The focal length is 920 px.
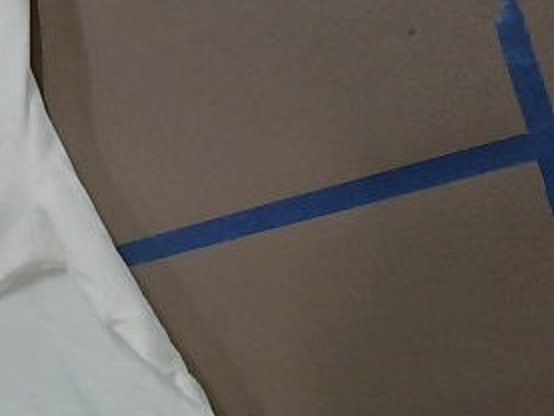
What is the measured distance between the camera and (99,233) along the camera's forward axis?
377mm

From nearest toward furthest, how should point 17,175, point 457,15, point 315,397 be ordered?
point 457,15 → point 315,397 → point 17,175

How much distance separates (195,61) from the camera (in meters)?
0.366

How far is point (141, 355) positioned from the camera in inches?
14.59

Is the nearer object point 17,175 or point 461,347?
point 461,347

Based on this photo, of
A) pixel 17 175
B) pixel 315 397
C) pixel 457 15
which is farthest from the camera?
pixel 17 175

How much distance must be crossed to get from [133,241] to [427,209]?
0.119 meters

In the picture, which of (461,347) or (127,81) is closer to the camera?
(461,347)

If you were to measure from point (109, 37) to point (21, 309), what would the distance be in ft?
0.394

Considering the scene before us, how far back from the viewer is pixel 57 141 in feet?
1.263

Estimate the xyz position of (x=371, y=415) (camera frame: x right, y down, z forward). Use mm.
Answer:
(34, 76, 354)

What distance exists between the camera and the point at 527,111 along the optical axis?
0.332m

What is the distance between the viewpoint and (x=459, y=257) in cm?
34.2

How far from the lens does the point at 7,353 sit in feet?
1.282

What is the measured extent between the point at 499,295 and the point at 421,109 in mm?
71

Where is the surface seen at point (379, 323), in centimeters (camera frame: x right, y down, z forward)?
(3.7, 4.2, 35.1)

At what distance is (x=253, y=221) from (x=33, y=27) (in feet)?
0.422

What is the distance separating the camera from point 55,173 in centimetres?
38.2

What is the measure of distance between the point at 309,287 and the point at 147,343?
0.069m

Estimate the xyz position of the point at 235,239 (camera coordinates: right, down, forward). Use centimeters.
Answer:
(-1.7, 1.2, 36.5)

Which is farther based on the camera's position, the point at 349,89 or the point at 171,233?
the point at 171,233

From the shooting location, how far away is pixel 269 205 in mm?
361

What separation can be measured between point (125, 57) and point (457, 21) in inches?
5.26
